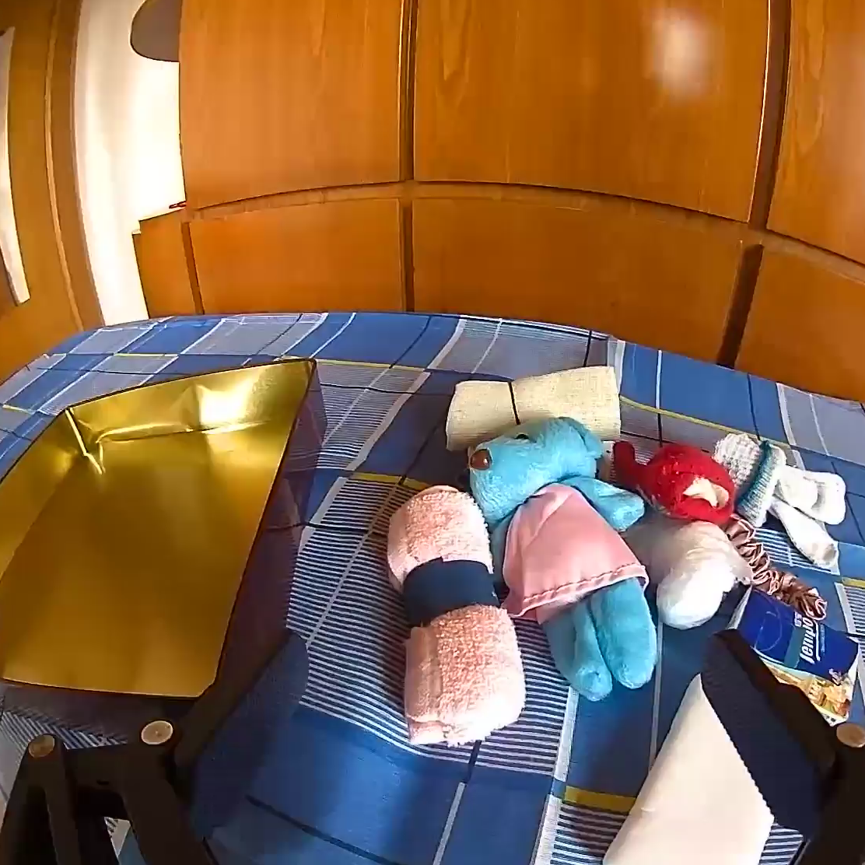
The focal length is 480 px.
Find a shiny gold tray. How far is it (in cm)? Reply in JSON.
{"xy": [109, 548], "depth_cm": 24.3}
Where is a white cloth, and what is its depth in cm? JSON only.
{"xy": [692, 835], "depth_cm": 13.4}
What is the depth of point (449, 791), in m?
0.16
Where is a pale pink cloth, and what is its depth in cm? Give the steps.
Pixel: (562, 551)
Edge pixels: (503, 568), (614, 529)
Span in the image = sqrt((614 - 503)**2 + (568 - 529)**2) = 118 px
Physical span ~ 5.5 cm
Depth = focal length * physical span / span in the image = 480 * 5.5 / 118 = 22.4 cm
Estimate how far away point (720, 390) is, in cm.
41.6
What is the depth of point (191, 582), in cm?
23.1
